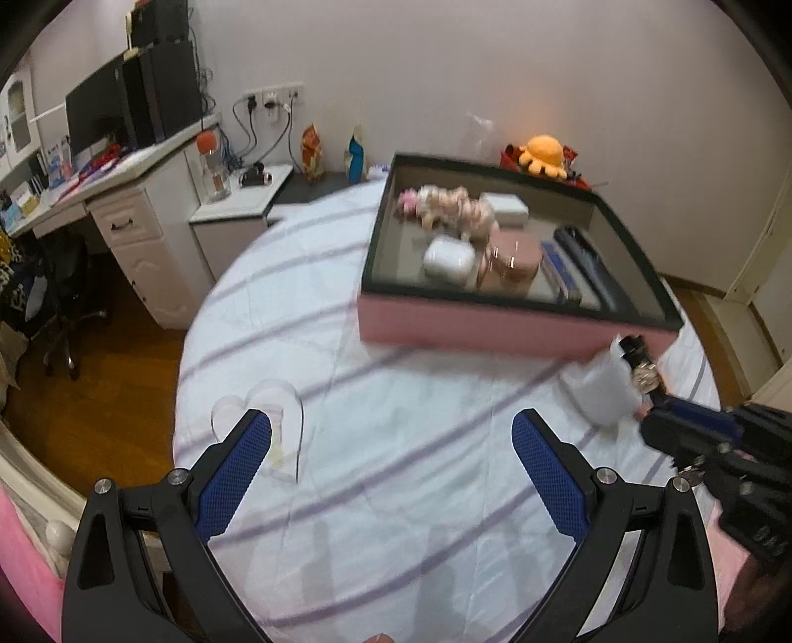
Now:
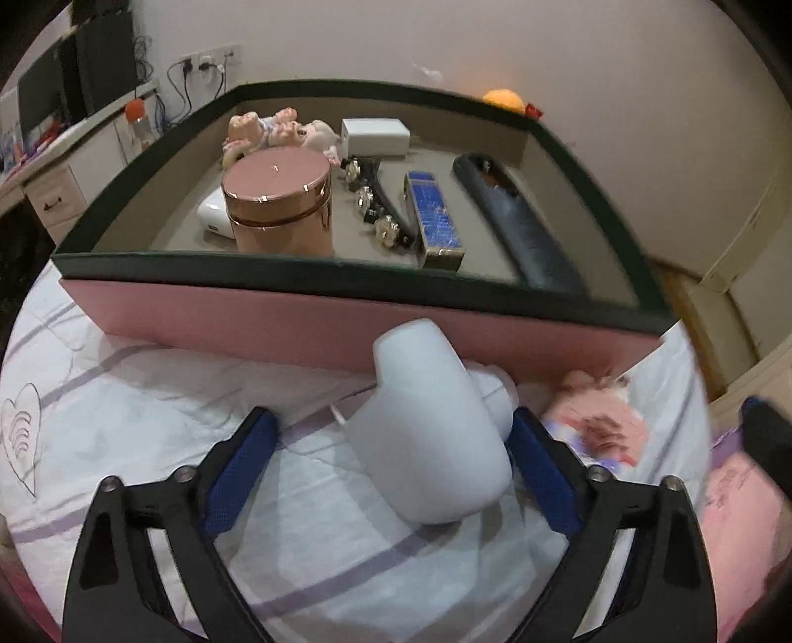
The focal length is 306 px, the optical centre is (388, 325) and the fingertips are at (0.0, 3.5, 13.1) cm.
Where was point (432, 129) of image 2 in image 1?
[535, 203]
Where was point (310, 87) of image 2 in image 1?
[454, 164]
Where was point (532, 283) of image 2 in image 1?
[610, 307]
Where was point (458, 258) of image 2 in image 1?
[580, 296]
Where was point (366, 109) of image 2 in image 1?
[495, 187]
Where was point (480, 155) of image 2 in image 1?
[569, 225]
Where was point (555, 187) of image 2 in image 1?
[614, 247]
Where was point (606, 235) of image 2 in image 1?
[645, 276]
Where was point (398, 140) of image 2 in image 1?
[522, 215]
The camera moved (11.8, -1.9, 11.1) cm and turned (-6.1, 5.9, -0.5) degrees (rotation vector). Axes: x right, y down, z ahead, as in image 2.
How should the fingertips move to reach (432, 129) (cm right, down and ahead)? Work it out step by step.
Match in image 1: (535, 203)
Lens distortion: too large to triangulate
Estimated depth ≈ 23.5 cm
Right of the camera ≈ 4.0 cm
Down from the camera ≈ -17.8 cm
From the fingertips = (right, down, depth) - fingertips = (4.0, -17.8, 23.5) - (0.0, 3.5, 13.1) = (4.0, -21.3, 10.4) cm
Between the fingers? no
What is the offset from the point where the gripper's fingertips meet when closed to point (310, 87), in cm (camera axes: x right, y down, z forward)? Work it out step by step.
Match in image 1: (454, 164)
Lens distortion: too large to triangulate
Estimated depth ≈ 20.4 cm
Right of the camera ≈ -6.9 cm
Down from the camera ≈ -21.2 cm
From the fingertips = (right, down, depth) - fingertips = (-6.9, -21.2, 20.4) - (0.0, 3.5, 13.1) = (-6.9, -24.7, 7.3) cm
Between the fingers? no
